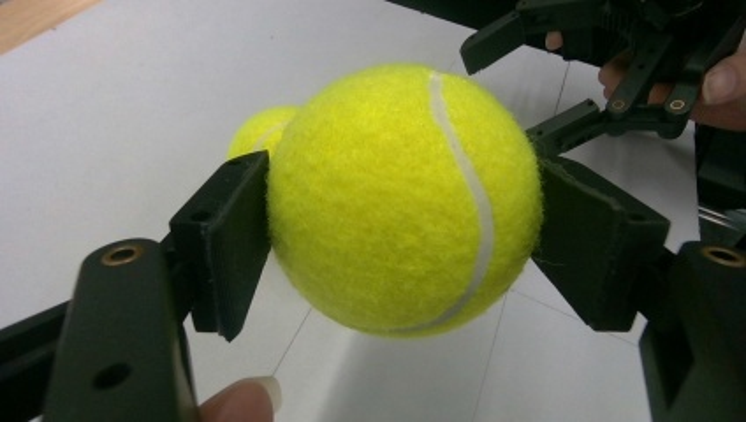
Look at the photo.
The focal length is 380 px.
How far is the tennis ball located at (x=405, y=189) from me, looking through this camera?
around 7.8cm
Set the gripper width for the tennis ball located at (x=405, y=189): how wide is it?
around 6.6cm
